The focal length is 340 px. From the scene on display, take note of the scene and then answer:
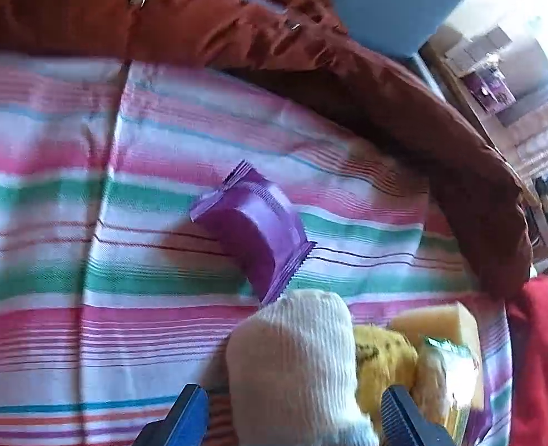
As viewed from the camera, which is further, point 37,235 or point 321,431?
point 37,235

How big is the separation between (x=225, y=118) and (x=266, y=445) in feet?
0.638

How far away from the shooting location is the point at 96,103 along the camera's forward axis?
173 mm

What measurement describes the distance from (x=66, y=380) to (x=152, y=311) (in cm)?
4.8

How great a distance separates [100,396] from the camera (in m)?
0.107

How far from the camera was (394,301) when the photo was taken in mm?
236

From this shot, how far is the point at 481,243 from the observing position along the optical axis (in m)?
0.331

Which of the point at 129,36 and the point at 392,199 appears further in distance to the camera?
the point at 392,199

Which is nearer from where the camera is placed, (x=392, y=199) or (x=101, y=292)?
(x=101, y=292)

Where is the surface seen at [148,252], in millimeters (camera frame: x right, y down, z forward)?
(-57, 12, 150)

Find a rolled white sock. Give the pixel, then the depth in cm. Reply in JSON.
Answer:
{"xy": [297, 383], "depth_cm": 11.3}

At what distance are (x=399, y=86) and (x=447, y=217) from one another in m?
0.171

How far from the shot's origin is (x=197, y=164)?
0.629 ft

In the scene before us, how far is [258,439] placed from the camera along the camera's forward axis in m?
0.112

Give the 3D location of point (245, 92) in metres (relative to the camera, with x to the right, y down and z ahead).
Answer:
(-0.022, -0.102, 0.253)

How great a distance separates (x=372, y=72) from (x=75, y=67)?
0.218 metres

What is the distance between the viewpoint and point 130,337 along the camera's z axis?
126 mm

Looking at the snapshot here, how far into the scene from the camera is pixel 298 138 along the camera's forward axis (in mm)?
260
